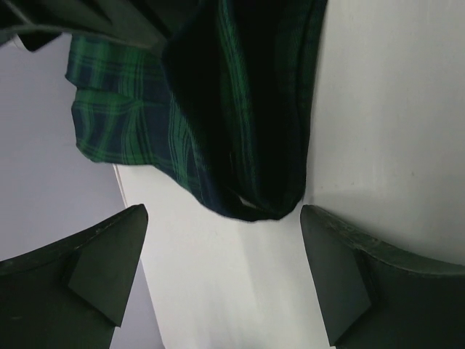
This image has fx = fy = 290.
Q1. Sideways, where's the tartan cloth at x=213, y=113 compared to the fingertips (millimetres)?
A1. 3 mm left.

Q2. how far ahead of the gripper tips is the tartan cloth along its axis
I need it in millimetres.
A2. 19 mm.

